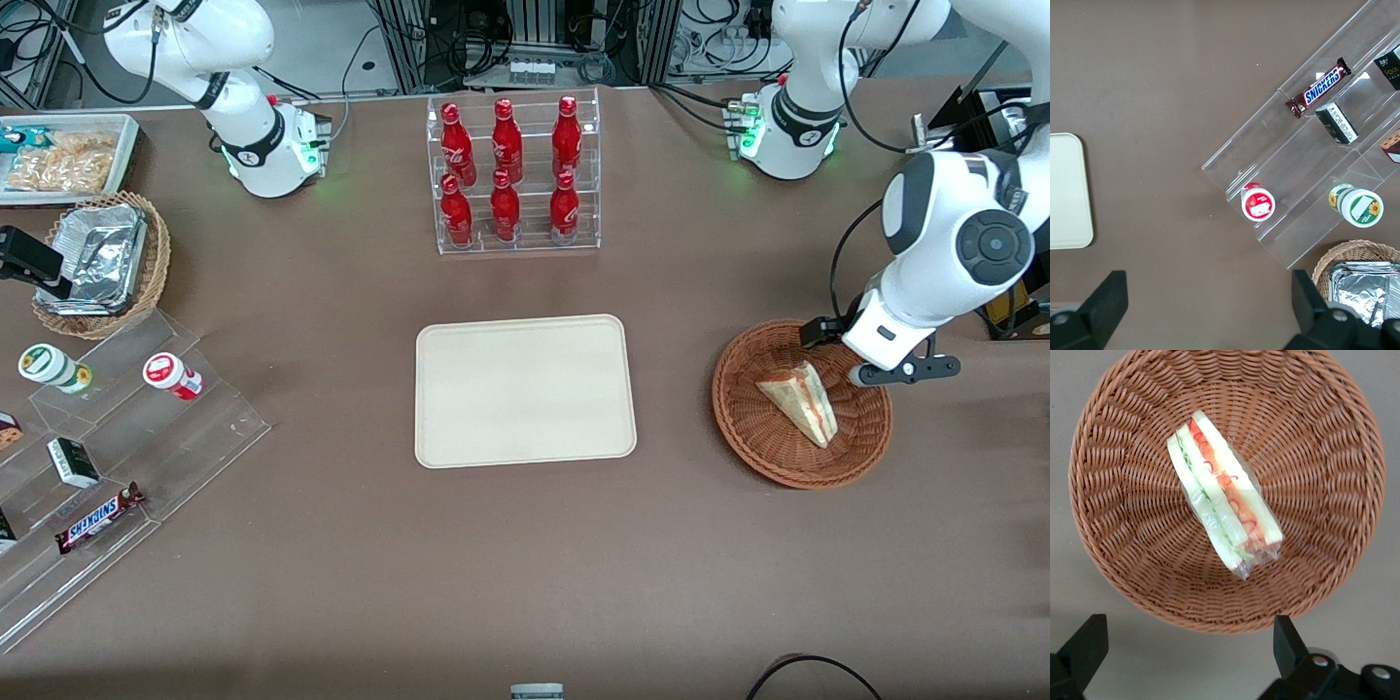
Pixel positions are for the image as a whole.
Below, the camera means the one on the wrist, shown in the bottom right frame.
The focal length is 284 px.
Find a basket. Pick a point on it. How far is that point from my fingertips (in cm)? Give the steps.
Where the fingertips would meet: pixel (1192, 619), depth ≈ 16.3 cm
Basket: pixel (1125, 437), depth ≈ 28.6 cm
Ahead = object depth - fingertip depth = 28.6 - 16.3 = 12.3 cm
Right of the fingertips ≈ -7.8 cm
Down from the fingertips ≈ -14.5 cm
Distance = √(ahead² + right² + down²) = √(12.3² + (-7.8)² + (-14.5)²) = 20.6 cm
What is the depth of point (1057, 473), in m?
0.318
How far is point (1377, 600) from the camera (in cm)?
34.6
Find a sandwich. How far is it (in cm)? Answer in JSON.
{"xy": [1223, 499], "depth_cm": 21.7}
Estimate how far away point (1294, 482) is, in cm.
29.4
